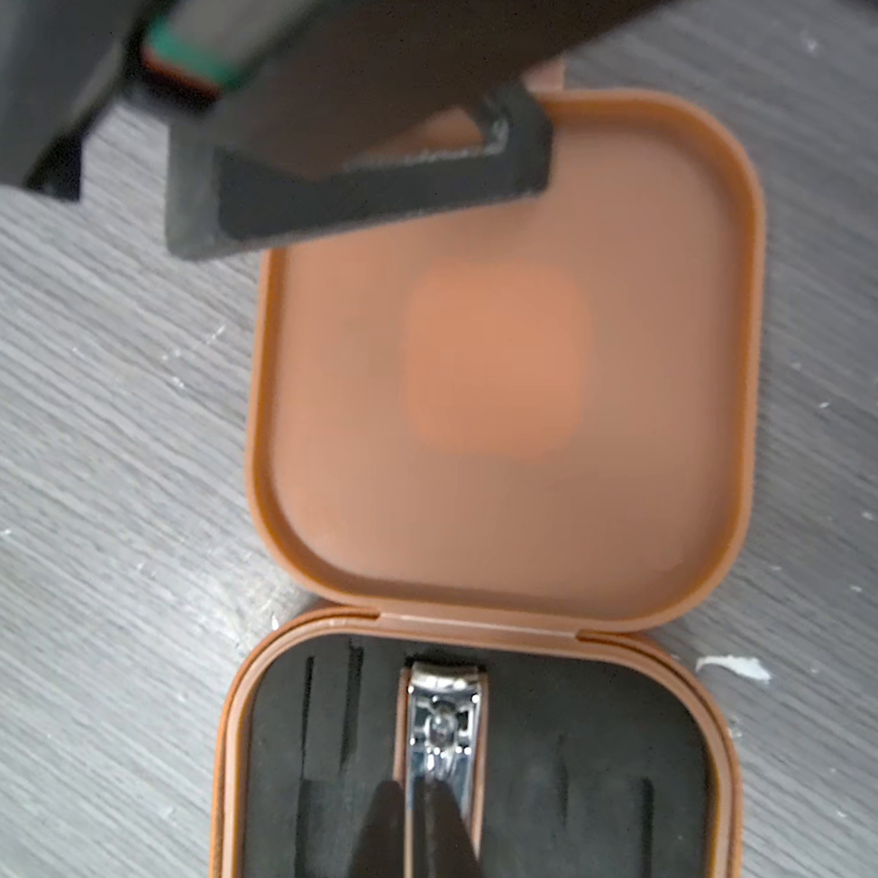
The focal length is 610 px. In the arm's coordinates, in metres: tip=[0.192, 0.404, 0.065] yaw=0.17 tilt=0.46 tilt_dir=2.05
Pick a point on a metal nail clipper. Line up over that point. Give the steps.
Metal nail clipper: at (443, 713)
Where the gripper would land: (462, 706)
Offset right in the picture ~ -0.003 m
Offset up in the picture ~ -0.002 m
Picture right, in the arm's axes = (cos(yaw), sin(yaw)) = (cos(0.17), sin(0.17)) = (0.986, 0.169)
Picture up, in the arm's axes = (-sin(yaw), cos(yaw)) = (-0.169, 0.986)
Move = offset right * picture right + offset up * picture up = -0.003 * (0.986, 0.169) + (-0.002) * (-0.169, 0.986) = (-0.003, -0.002) m
Target = tip + move = (0.192, 0.404) + (-0.003, -0.002) = (0.189, 0.402) m
Length of the move = sqrt((-0.003)**2 + (-0.002)**2) = 0.004 m
Lined up before moving (within 0.02 m)? 0.004 < 0.02, so yes
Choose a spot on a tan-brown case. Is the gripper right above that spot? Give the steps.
Tan-brown case: at (507, 497)
Where the gripper would land: (462, 706)
Offset right in the picture ~ 0.009 m
Offset up in the picture ~ 0.042 m
Picture right, in the arm's axes = (cos(yaw), sin(yaw)) = (cos(0.17), sin(0.17)) = (0.986, 0.169)
Picture up, in the arm's axes = (-sin(yaw), cos(yaw)) = (-0.169, 0.986)
Move = offset right * picture right + offset up * picture up = 0.009 * (0.986, 0.169) + 0.042 * (-0.169, 0.986) = (0.002, 0.043) m
Target = tip + move = (0.192, 0.404) + (0.002, 0.043) = (0.194, 0.447) m
Length of the move = sqrt(0.002**2 + 0.043**2) = 0.043 m
Lined up (within 0.02 m)? 0.043 >= 0.02, so no
